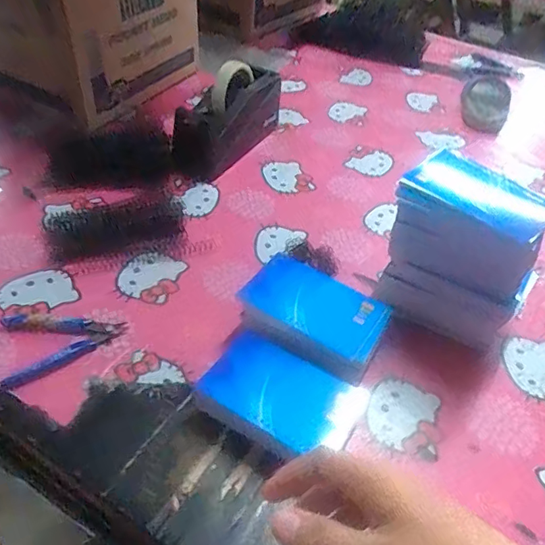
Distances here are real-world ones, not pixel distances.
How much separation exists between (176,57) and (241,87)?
0.288m

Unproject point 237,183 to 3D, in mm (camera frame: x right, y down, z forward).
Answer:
(-53, -133, 761)

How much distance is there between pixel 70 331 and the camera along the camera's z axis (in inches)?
20.78

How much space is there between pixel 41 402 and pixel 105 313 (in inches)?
4.46

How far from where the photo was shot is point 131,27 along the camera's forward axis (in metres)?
0.805

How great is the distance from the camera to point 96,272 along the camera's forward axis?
1.964 ft

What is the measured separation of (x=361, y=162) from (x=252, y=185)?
19.4cm

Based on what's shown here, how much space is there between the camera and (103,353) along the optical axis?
51.8 centimetres

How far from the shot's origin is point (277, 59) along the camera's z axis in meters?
1.153

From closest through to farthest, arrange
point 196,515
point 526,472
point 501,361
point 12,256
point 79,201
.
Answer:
point 196,515 → point 526,472 → point 501,361 → point 12,256 → point 79,201

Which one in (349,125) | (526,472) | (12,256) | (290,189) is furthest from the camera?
(349,125)

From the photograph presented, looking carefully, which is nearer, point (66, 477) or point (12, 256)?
point (66, 477)

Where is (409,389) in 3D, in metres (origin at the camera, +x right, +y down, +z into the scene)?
(0.138, 0.118, 0.515)

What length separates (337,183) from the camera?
78.1 cm

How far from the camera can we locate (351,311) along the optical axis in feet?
1.653

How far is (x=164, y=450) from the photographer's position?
1.484 feet

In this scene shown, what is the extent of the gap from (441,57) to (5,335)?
1.177 metres

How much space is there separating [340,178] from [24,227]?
456mm

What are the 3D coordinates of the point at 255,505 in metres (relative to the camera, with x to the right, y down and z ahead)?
(-0.014, 0.191, 0.418)

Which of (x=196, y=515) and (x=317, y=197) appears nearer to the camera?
(x=196, y=515)

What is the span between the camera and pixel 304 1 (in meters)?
1.332

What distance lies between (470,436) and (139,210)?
494 millimetres

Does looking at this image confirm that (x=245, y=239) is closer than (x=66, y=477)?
No
